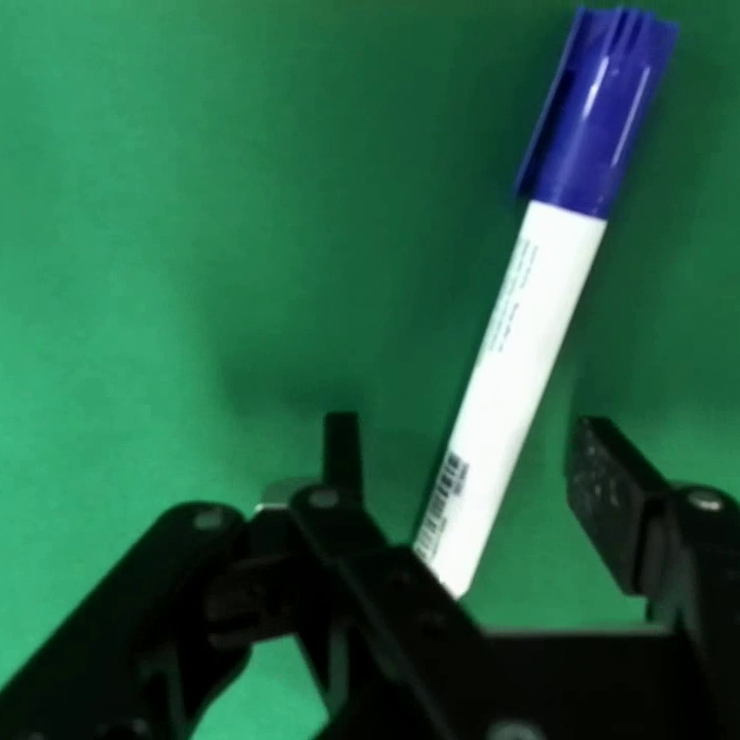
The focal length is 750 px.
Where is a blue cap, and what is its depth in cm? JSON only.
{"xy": [622, 42], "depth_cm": 13.9}
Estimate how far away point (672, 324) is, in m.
0.172
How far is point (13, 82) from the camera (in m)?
0.147
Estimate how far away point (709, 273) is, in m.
0.169
